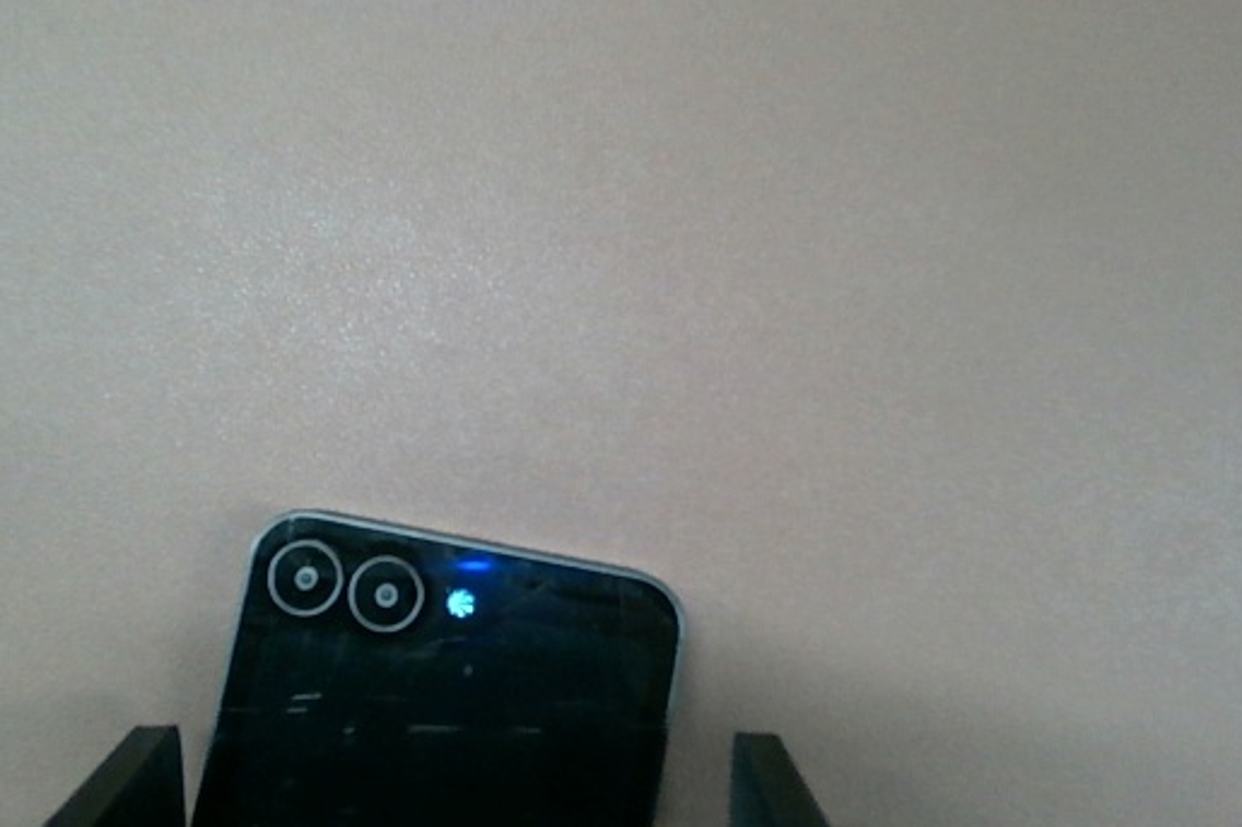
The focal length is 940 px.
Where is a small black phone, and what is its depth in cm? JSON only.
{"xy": [432, 784], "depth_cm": 15.2}
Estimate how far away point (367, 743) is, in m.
0.152
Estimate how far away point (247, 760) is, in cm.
15.2
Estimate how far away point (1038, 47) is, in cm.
17.9
